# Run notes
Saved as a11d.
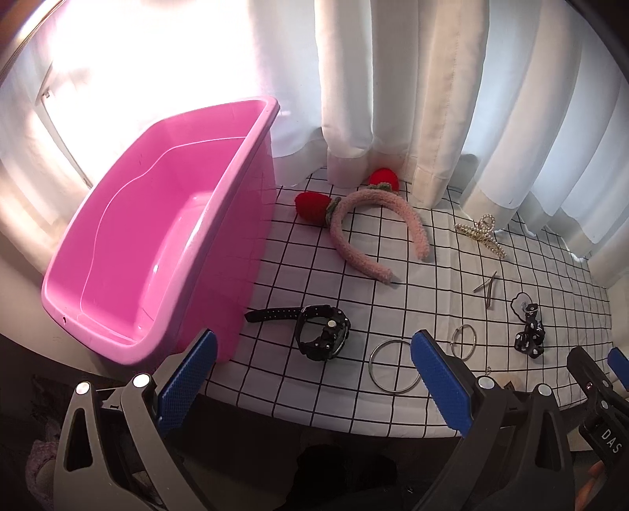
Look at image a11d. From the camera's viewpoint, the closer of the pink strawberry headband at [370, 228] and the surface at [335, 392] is the surface at [335, 392].
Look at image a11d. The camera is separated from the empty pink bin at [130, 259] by 31 centimetres.
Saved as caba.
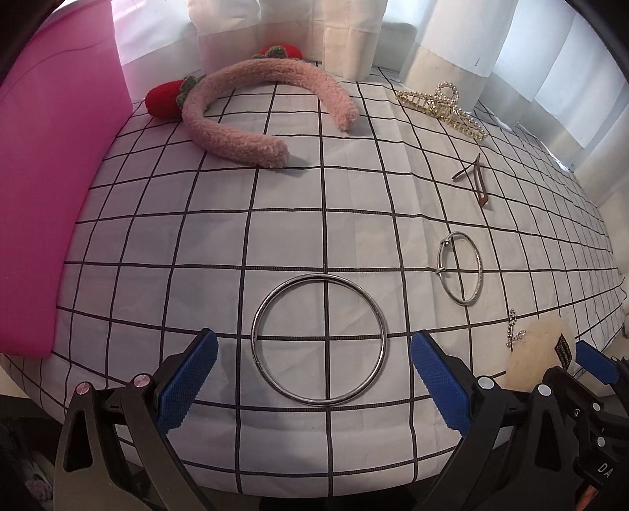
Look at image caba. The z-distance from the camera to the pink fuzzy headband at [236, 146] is 15 centimetres.
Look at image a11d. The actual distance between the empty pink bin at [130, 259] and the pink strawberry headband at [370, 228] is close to 40 centimetres.
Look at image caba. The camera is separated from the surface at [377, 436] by 10 centimetres.
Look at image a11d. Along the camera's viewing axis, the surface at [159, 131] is 31 centimetres out.
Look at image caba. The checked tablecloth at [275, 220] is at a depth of 15 centimetres.
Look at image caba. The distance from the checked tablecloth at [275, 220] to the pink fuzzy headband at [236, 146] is 6 centimetres.
